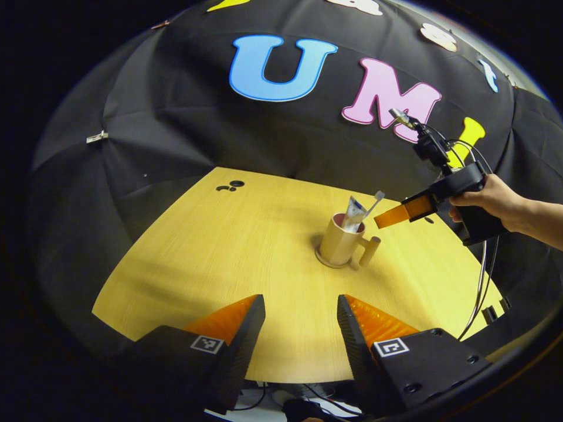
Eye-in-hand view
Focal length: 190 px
[request] From where this photo was taken, how far away is the round coaster seen at (330, 262)?
[reply] Approximately 359 millimetres
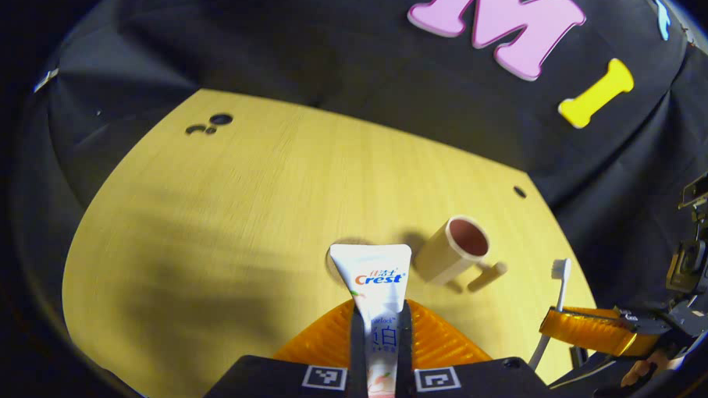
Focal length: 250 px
[request] From where this photo was taken, how far away is the beige cup seen at (451, 250)?
[reply] Approximately 285 millimetres
